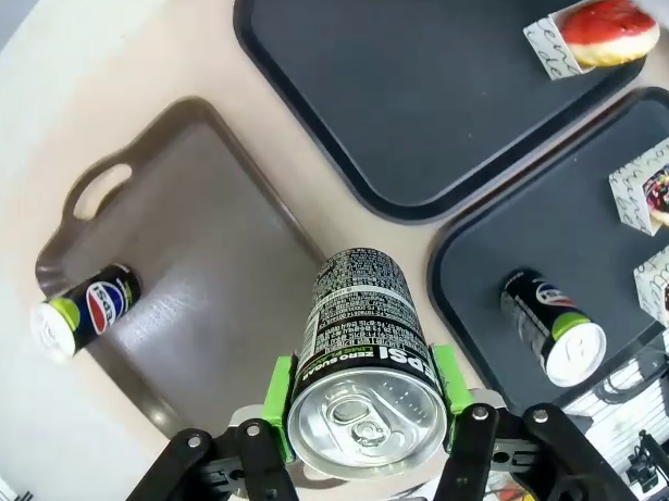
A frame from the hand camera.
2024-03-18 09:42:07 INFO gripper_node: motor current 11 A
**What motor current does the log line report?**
The log line reports a motor current of 11 A.

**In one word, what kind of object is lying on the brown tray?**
Can

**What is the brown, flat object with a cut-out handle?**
It is a serving tray.

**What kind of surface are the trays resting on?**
A pale tabletop

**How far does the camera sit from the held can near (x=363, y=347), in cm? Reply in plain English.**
11.5 centimeters from the camera.

